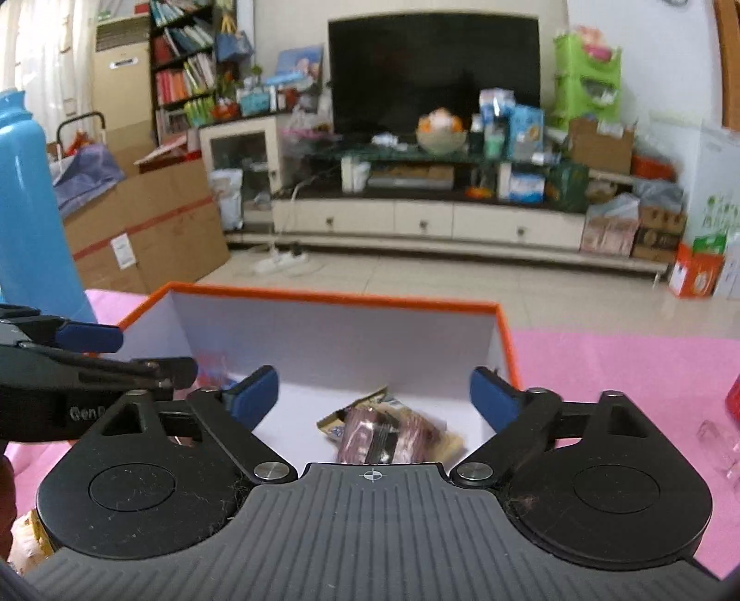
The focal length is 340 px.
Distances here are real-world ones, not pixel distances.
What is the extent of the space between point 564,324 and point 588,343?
81.0 cm

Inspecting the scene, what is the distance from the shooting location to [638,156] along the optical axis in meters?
1.125

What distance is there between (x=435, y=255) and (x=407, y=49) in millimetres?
988

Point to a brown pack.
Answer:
(393,435)

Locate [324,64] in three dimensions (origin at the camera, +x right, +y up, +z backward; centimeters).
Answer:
(-30.7, 132.8, -170.2)

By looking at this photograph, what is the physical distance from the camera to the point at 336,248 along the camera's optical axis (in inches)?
62.74

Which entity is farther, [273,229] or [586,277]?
[273,229]

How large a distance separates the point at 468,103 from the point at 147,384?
1617 mm

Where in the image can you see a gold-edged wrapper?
(333, 419)

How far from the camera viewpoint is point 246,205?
167.7 cm

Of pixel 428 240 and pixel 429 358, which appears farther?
pixel 428 240

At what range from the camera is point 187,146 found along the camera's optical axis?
1.497 metres

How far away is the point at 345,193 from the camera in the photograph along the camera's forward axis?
1.435m

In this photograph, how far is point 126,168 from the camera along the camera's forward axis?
1.489 metres

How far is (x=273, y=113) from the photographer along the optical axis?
1416mm

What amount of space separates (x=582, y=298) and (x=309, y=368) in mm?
1221

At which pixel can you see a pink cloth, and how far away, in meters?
(625,365), 0.294 meters

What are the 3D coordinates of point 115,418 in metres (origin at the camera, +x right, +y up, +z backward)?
(-0.068, -0.033, -0.067)

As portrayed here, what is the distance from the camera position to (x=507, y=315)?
110.6 cm

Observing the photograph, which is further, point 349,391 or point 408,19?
point 408,19
